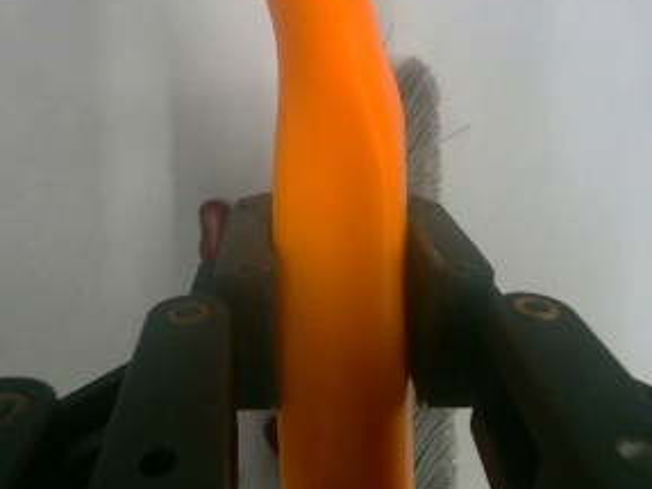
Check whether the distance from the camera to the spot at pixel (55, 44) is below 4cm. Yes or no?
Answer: no
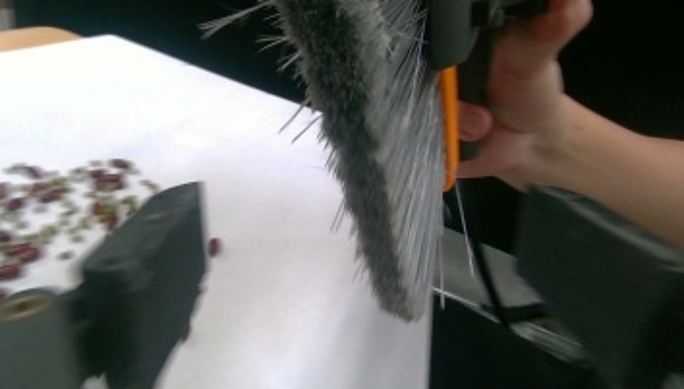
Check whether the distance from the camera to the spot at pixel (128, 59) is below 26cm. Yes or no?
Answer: no
